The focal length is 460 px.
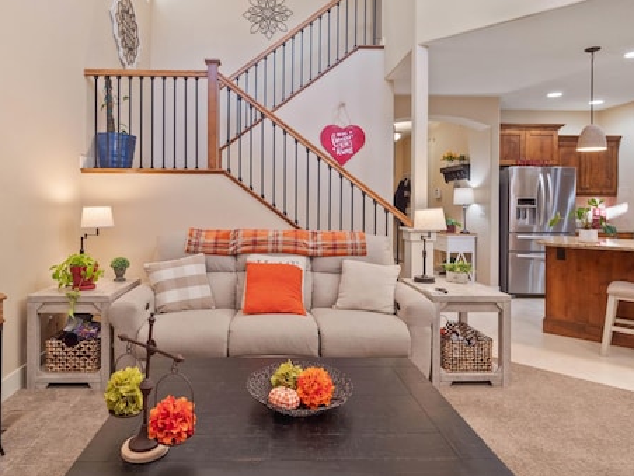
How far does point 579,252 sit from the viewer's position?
4.74 metres

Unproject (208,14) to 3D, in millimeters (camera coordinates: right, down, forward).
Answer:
(-1600, -3250, 6684)

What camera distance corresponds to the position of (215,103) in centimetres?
429

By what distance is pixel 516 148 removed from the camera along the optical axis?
7.03 m

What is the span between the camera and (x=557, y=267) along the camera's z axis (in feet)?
16.0

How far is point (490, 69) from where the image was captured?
5.38m

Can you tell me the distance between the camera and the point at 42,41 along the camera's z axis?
335 centimetres

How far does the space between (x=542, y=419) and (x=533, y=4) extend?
319 cm

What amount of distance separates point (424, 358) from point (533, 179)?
452 cm

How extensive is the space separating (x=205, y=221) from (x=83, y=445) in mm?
2318

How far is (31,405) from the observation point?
2.77m

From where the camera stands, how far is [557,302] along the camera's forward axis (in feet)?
16.0

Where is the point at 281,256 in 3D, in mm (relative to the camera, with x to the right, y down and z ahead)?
(-292, 146, 3648)

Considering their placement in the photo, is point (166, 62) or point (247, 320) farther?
point (166, 62)

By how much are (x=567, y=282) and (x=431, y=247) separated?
165cm

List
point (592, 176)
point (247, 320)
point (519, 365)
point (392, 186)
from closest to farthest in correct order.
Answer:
point (247, 320)
point (519, 365)
point (392, 186)
point (592, 176)

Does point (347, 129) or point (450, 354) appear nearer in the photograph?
point (450, 354)

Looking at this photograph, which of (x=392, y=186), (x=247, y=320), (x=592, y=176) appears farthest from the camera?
(x=592, y=176)

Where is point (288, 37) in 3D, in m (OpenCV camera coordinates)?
(-0.38, -2.55, 5.91)

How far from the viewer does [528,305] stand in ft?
20.8

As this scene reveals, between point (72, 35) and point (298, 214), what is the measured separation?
2.99 meters

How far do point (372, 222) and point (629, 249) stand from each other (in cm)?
238
